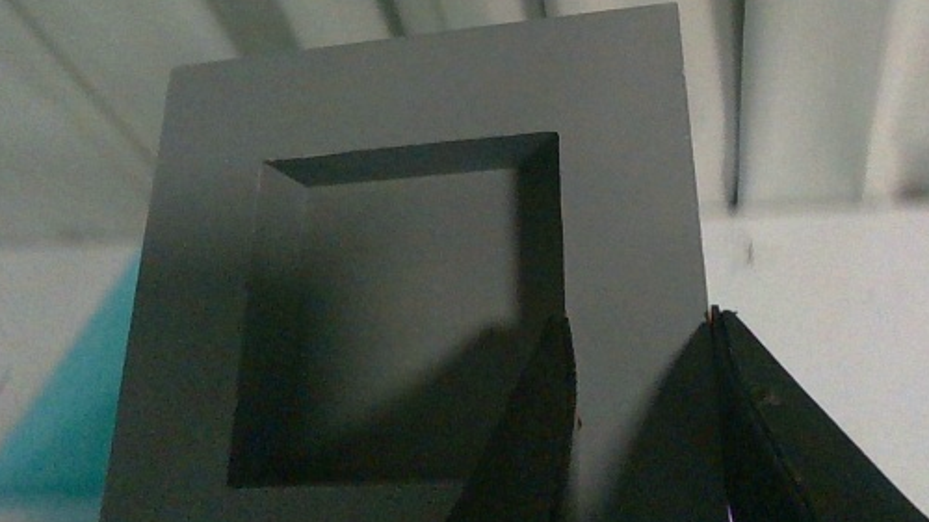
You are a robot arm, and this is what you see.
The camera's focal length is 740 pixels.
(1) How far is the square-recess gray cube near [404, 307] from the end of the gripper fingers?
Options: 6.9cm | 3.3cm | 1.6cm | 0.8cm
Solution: 3.3cm
